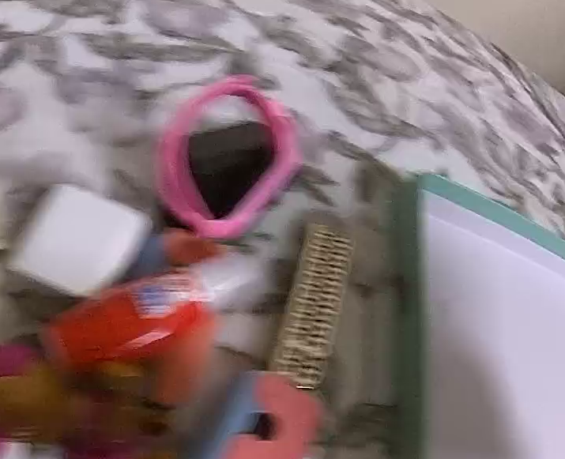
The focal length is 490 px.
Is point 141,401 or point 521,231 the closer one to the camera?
point 141,401

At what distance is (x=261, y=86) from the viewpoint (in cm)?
29.0

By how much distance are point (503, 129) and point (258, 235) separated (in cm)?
27.6

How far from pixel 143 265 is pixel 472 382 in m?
0.181

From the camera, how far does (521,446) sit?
0.778ft

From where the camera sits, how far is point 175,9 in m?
0.302

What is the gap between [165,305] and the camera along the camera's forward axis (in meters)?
0.156

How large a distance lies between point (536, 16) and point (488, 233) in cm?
36.8

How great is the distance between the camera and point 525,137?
1.327 feet

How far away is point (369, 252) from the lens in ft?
0.845

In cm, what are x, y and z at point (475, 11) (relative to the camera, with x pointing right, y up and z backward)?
(22.6, 26.1, -49.1)

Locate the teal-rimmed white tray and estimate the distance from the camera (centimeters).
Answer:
(406, 322), 22.8 centimeters

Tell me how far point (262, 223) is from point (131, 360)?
0.110m

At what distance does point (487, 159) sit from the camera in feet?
1.162

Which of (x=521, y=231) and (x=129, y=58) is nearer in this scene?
(x=129, y=58)

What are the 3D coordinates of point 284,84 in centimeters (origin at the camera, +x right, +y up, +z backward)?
(0.3, 9.2, -29.9)

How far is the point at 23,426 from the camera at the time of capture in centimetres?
12.1

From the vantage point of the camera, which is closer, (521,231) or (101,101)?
(101,101)
